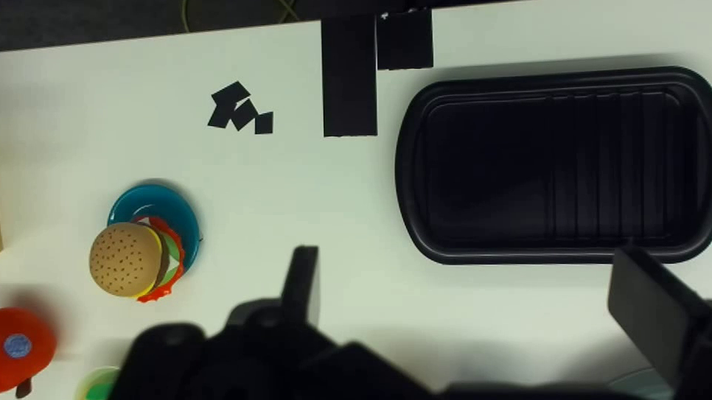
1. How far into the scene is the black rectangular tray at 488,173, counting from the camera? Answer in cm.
46.1 cm or so.
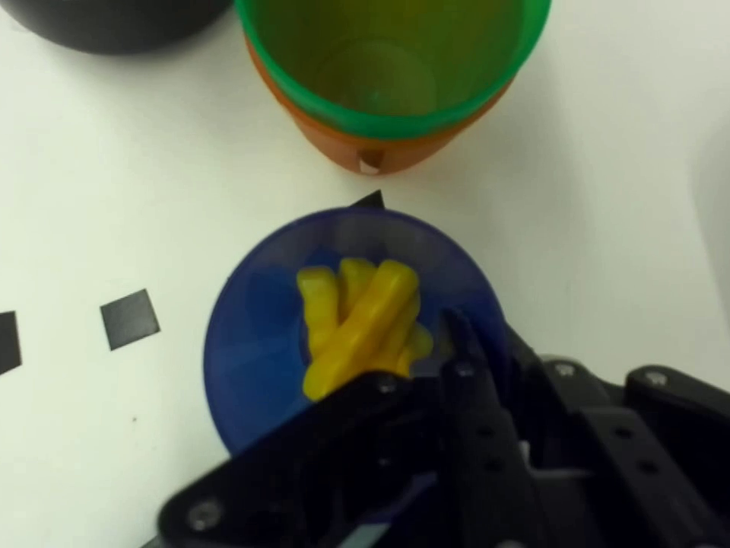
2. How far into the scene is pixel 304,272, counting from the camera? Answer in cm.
15.8 cm or so.
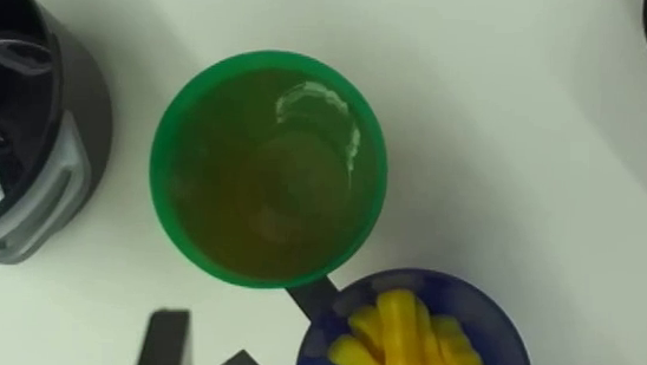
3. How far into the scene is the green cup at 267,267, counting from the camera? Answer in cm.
30.6 cm or so.
